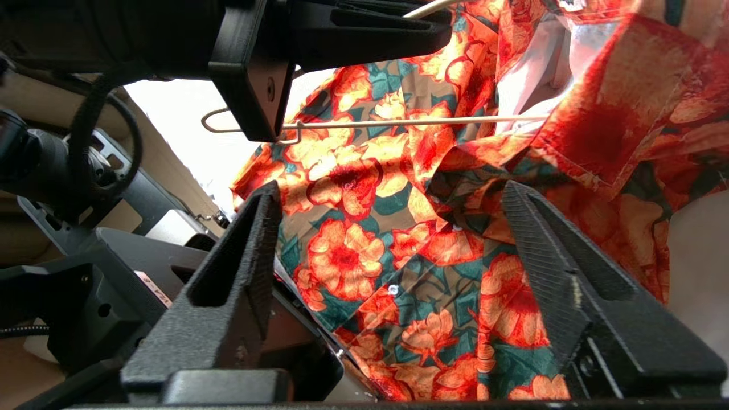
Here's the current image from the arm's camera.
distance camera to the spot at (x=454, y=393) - 42.0cm
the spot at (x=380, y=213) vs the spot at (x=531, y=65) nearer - the spot at (x=531, y=65)
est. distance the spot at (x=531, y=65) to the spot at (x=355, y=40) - 27.1cm
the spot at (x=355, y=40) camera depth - 17.4cm
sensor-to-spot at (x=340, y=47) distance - 17.7cm
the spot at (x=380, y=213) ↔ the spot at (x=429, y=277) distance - 9.8cm
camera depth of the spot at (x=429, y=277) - 43.8cm
